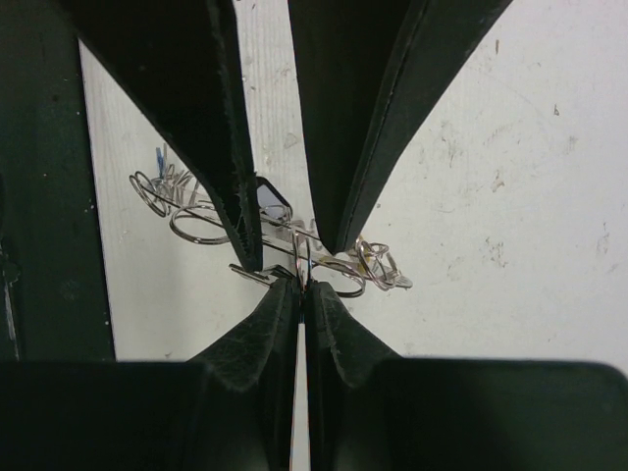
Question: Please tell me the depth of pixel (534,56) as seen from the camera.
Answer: It's roughly 40 centimetres from the lens.

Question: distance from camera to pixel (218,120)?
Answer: Approximately 6 centimetres.

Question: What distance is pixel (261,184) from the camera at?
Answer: Roughly 34 centimetres from the viewpoint.

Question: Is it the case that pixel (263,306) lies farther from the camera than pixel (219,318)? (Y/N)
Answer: N

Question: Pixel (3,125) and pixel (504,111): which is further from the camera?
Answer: That would be pixel (504,111).

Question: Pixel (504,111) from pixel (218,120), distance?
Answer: They're about 40 centimetres apart.

